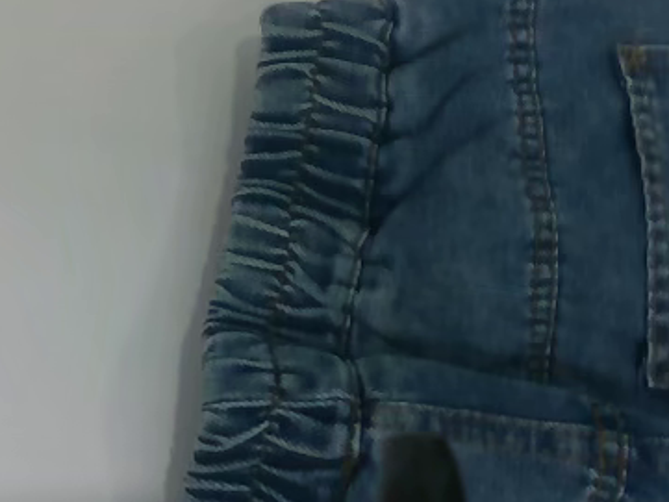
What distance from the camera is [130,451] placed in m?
0.32

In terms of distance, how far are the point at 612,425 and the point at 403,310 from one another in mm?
67

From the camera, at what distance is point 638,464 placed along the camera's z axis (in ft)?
1.03

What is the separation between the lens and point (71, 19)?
0.35 m

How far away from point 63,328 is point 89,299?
11 mm

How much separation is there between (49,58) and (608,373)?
197 millimetres

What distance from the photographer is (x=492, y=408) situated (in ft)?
1.03

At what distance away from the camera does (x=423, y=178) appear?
0.35 meters

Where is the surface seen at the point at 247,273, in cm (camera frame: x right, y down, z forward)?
(-2.5, 0.6, 32.0)

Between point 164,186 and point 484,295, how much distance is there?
103mm

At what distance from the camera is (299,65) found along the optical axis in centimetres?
34.2

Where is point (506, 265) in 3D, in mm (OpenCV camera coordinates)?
(53, 5, 350)

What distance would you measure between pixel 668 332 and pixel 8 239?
0.678 feet

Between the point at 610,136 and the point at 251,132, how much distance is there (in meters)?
0.12

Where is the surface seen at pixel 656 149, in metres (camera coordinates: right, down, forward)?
(0.108, -0.034, 0.386)

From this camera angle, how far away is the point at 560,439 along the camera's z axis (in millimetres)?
312

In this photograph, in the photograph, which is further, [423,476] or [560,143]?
[560,143]

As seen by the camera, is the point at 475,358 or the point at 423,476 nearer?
the point at 423,476

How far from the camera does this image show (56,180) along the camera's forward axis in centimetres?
33.6

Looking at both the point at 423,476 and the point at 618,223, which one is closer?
the point at 423,476

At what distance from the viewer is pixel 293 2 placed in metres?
0.35
